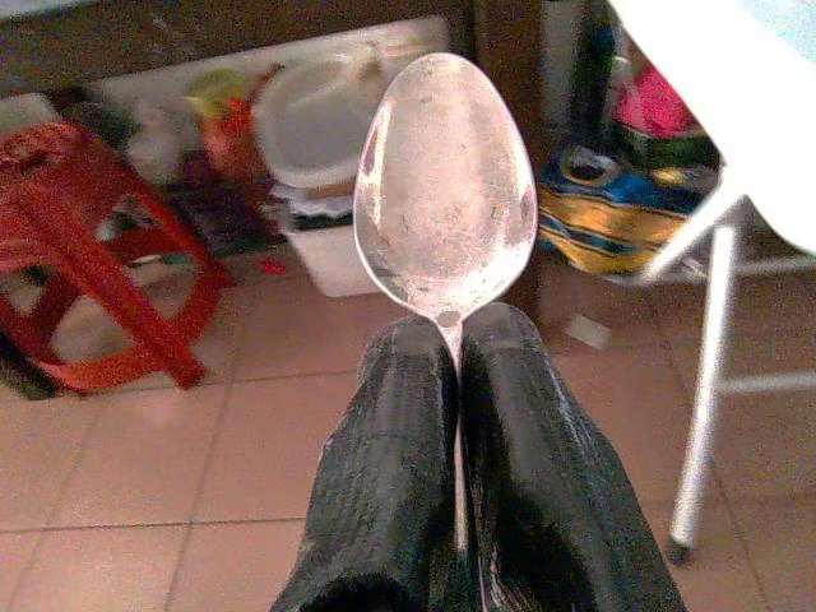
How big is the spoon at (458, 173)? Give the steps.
Actual span ≈ 5.1 cm
Endpoints: (387, 294), (502, 99)
Apparent span = sqrt((502 - 387)^2 + (294 - 99)^2) = 226 px
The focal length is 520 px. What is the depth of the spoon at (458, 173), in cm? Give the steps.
Distance = focal length * actual span / apparent span = 520 * 5.1 / 226 = 11.7 cm
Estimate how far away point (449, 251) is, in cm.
11.4
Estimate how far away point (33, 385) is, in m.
1.098
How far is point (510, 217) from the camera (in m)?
0.109
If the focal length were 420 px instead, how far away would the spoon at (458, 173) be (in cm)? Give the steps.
Distance = focal length * actual span / apparent span = 420 * 5.1 / 226 = 9.5 cm
